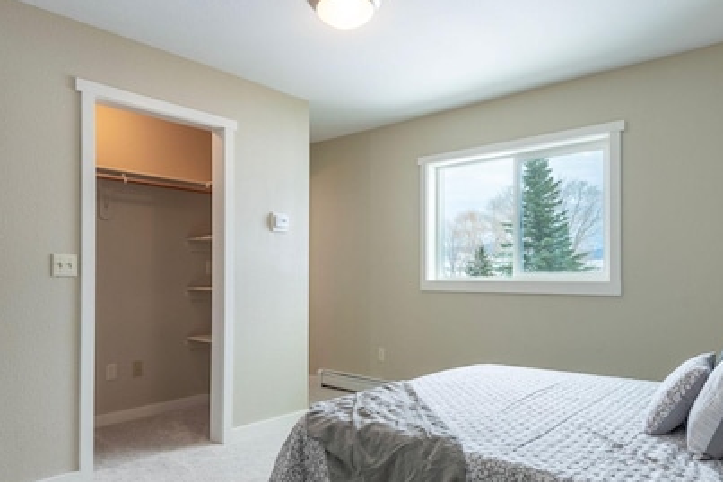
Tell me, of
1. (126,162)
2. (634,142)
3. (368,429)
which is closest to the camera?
(368,429)

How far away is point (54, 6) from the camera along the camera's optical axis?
267 cm

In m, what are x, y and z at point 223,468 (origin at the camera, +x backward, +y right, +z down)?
(-2.87, -0.79, 1.31)

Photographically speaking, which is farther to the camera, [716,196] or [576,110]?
[576,110]

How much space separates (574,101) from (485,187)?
92 cm

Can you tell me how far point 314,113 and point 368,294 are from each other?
166cm

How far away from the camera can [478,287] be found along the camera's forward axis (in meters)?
3.98

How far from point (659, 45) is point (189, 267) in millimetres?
3720

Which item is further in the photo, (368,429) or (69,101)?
(69,101)

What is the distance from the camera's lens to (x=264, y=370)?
3.62 meters

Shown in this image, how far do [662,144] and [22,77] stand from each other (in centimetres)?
356

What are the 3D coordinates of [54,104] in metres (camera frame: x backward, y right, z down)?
(-2.70, -1.57, -0.69)

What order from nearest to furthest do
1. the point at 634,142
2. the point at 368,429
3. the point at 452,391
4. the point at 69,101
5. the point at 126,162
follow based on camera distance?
the point at 368,429
the point at 452,391
the point at 69,101
the point at 634,142
the point at 126,162

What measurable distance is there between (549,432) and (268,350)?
2.37m

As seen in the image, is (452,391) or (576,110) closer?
(452,391)

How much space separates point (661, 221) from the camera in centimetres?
317

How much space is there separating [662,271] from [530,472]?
230 centimetres

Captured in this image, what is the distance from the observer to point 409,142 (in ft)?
14.8

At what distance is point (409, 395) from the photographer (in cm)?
207

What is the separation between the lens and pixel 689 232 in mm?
3059

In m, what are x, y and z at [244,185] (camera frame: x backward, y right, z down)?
(-3.55, -0.79, -0.37)

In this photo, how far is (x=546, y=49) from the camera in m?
3.10

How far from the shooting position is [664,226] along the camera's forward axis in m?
3.15
